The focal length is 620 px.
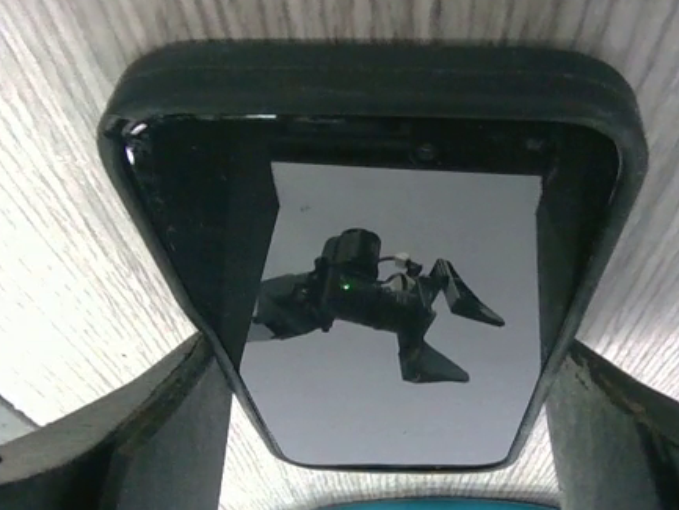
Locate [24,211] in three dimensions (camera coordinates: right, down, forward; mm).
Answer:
(-57, -8, 117)

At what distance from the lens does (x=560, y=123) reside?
7.5cm

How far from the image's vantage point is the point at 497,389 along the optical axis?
5.34 inches

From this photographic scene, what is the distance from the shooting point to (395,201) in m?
0.090

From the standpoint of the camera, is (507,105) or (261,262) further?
(261,262)

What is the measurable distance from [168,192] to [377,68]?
35mm

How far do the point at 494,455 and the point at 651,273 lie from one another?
78 mm

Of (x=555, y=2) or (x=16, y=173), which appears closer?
(x=555, y=2)

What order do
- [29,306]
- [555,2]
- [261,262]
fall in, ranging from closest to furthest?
1. [555,2]
2. [261,262]
3. [29,306]

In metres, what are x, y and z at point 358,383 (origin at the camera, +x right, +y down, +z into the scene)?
(0.004, 0.029, 0.139)

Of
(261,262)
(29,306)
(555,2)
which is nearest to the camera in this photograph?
(555,2)

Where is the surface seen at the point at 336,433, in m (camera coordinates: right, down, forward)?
(-0.001, 0.048, 0.166)

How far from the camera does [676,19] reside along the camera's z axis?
0.074 metres

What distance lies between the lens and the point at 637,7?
73 millimetres

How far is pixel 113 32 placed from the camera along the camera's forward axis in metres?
0.084

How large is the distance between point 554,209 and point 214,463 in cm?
6.4

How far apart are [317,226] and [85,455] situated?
0.044m

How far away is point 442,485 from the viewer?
0.249m

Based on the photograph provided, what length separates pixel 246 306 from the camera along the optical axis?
0.379ft

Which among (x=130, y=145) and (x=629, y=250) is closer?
(x=130, y=145)

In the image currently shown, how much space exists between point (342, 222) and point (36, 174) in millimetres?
54

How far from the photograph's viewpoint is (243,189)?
0.297 feet

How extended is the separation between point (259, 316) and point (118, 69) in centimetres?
5.0
